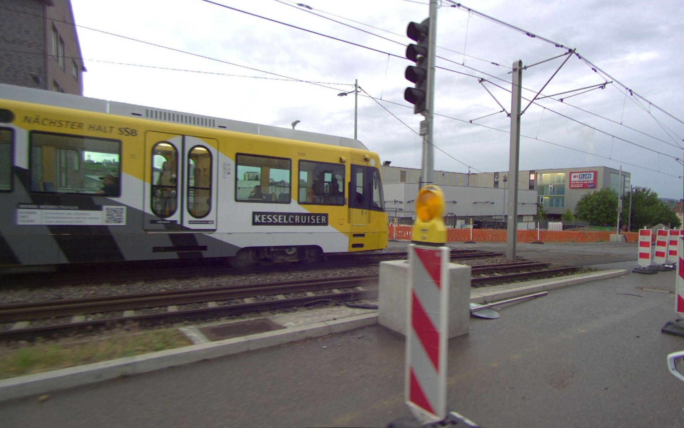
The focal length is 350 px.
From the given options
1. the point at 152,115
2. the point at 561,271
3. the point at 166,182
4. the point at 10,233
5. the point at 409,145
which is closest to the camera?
the point at 409,145

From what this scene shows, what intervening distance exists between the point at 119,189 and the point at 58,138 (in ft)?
9.91

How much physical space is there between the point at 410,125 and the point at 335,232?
19.4ft

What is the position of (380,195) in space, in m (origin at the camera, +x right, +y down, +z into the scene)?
(1.16, -0.65, 11.32)

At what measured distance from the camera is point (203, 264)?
8942 mm

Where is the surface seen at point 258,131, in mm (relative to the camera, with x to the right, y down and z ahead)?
(-2201, -2073, 8916)

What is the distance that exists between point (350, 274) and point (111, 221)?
207 inches

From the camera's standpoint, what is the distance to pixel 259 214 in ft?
29.5

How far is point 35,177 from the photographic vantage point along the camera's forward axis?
7.62 metres

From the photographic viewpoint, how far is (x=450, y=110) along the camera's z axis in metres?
2.21

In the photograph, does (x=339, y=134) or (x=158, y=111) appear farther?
(x=339, y=134)

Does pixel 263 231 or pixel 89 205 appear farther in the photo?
pixel 263 231

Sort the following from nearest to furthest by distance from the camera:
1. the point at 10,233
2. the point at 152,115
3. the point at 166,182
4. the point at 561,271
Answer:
the point at 10,233 < the point at 152,115 < the point at 166,182 < the point at 561,271

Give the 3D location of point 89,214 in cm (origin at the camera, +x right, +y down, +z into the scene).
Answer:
(-521, -3, 716)

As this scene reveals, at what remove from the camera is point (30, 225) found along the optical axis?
6.69 meters

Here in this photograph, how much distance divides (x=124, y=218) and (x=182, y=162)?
1.66 metres

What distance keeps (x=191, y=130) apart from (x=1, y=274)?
456 cm

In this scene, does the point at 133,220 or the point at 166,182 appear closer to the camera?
the point at 133,220

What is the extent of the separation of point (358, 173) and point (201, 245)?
4.88 metres

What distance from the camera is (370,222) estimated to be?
10.9 m

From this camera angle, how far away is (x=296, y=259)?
33.5ft

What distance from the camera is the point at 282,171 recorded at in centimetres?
933

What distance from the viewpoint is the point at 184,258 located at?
10003mm
